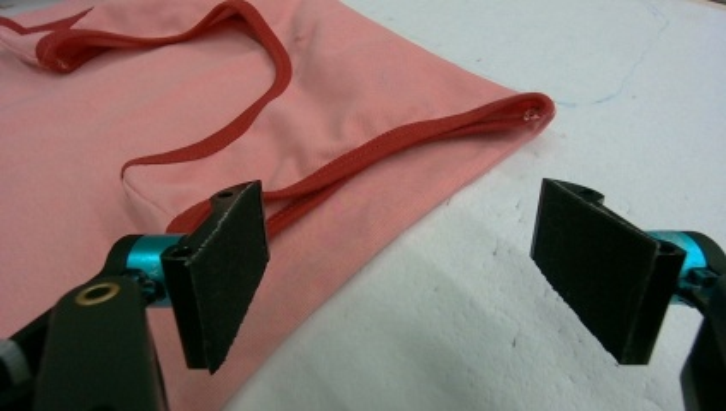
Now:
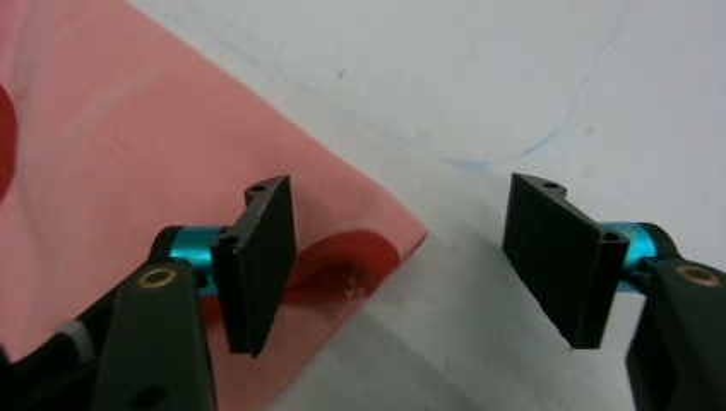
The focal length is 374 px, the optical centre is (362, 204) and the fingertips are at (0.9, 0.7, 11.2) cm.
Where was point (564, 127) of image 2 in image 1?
[618, 94]
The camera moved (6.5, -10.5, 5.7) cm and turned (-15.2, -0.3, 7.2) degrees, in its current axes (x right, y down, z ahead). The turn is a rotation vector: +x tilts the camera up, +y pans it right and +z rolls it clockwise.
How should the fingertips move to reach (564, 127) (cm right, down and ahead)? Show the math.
Match in image 1: (618, 94)
Lens distortion: small
With the camera's turn undone = (618, 94) rotated by (15.2, 0.3, -7.2) degrees = (632, -65)
Shift in y = -65 - 127 = -192 px
Pixels from centre = -65 - 204 = -269 px
Depth = (focal length * move down - pixels from centre * move ahead) / shift = (374 * (-10.5) - (-269) * 5.7) / (-192) = (-3927 - (-1533.3)) / (-192) = -2393.7 / (-192) = 12.5 cm
Right of the camera = (x - centre x) * depth / focal length = (564 - 362) * 12.5 / 374 = 6.8 cm
Down from the camera = (y - centre y) * depth / focal length = (127 - 204) * 12.5 / 374 = -2.6 cm
From the fingertips = (right, down, depth) - fingertips = (6.8, -2.6, 12.5) - (0.9, 0.7, 11.2) = (5.9, -3.3, 1.3) cm
If I closed now, would that point be between the fingertips? no
